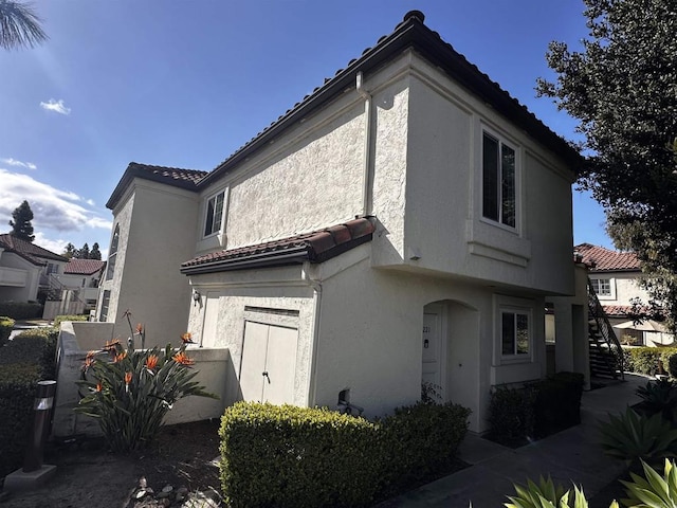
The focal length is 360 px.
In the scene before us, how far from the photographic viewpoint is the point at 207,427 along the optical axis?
310 inches

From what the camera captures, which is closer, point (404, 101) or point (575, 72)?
point (404, 101)

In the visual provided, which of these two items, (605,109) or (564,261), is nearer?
(605,109)

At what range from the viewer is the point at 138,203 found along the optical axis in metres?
13.9

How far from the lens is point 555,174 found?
34.4 ft

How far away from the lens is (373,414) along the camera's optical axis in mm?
6359

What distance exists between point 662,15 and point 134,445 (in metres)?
13.4

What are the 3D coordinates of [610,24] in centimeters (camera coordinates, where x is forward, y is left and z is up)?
(889, -666, 560)

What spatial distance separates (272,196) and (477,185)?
5.41 metres

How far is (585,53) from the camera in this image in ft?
31.1

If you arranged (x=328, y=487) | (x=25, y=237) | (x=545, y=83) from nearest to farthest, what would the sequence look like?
(x=328, y=487) < (x=545, y=83) < (x=25, y=237)

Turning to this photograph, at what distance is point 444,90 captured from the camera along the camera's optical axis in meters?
7.00

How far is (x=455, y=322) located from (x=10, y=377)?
8.64 m

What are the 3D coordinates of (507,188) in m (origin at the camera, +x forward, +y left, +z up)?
(8.56, -3.97, 1.53)

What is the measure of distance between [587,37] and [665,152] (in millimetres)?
3554

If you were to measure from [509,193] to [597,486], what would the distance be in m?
5.89

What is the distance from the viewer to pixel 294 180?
9.25 m

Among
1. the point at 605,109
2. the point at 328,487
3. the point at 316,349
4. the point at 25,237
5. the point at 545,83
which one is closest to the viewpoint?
the point at 328,487

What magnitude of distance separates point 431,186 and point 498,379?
516 cm

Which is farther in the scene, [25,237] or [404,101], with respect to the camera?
[25,237]

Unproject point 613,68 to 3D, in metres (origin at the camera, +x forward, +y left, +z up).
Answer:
(8.79, -6.63, 4.49)

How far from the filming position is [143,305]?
1364 cm

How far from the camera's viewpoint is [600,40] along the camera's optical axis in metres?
9.14
